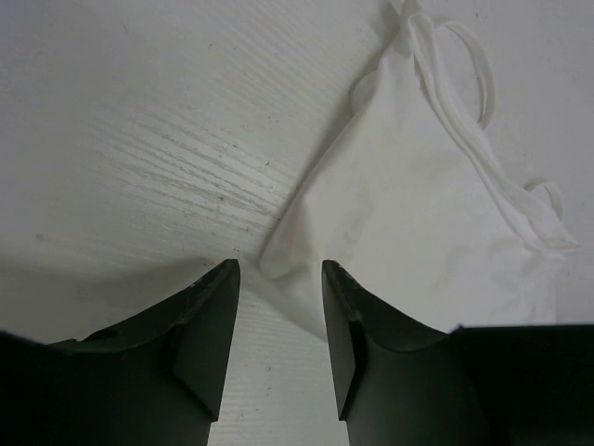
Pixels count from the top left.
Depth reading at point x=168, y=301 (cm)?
9.8 cm, roughly.
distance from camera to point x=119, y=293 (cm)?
Approximately 13.7 cm.
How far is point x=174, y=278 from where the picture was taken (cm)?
Around 14.9 cm.
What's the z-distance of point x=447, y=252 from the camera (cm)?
Roughly 26.5 cm from the viewpoint.
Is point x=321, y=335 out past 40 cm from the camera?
no
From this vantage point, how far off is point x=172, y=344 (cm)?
It's 7.3 cm away.
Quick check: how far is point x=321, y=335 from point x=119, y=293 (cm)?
Best guess: 10.9 cm.
